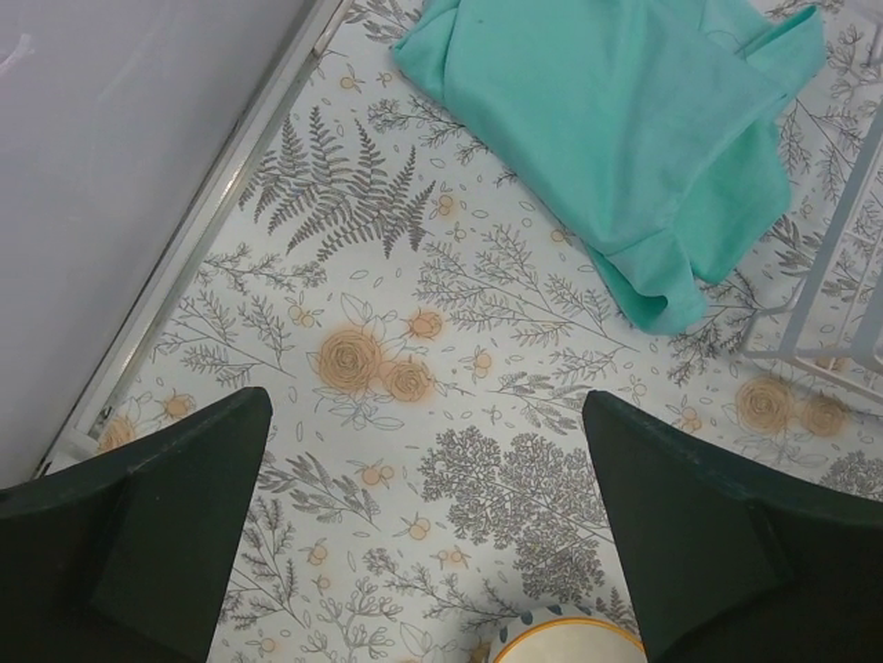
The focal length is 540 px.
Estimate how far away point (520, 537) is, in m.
0.357
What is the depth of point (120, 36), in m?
0.267
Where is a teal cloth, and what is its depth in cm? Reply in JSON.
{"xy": [629, 109], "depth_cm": 34.3}
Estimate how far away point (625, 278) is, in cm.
35.2
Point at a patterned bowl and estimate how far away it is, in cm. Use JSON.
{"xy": [556, 634], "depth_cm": 30.2}
